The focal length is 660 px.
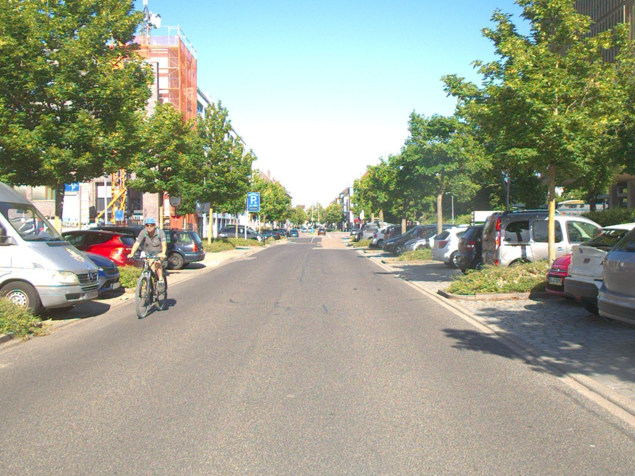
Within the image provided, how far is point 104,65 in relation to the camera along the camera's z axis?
1643 centimetres

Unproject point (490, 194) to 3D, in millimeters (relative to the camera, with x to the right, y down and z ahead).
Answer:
(20381, -4835, 77247)

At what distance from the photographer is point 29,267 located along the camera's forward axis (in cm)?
1127

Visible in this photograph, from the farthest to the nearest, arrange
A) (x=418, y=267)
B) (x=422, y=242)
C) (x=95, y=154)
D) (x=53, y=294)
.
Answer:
(x=422, y=242) → (x=418, y=267) → (x=95, y=154) → (x=53, y=294)

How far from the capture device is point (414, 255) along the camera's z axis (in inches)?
1122

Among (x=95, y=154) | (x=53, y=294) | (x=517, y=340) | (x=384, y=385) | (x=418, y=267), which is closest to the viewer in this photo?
(x=384, y=385)

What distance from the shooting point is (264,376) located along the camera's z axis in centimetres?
678

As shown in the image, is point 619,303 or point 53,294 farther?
point 53,294

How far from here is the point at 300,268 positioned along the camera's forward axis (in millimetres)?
23833

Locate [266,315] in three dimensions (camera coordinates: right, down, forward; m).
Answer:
(-0.89, 1.28, 11.59)

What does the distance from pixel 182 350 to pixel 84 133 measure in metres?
9.45

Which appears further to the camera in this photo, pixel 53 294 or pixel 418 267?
pixel 418 267

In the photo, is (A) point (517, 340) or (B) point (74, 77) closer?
(A) point (517, 340)

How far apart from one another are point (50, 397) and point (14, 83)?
12.1m

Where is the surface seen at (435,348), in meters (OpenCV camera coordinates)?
(1.48, 1.32, 8.28)

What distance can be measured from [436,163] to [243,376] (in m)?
23.1

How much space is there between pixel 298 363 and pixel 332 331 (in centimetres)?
222

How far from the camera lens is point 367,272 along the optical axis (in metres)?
22.0

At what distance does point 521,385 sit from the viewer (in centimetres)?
637

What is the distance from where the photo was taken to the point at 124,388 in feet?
20.8

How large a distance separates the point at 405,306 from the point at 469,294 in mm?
2128

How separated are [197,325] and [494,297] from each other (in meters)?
6.43

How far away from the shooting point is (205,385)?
6.45 metres
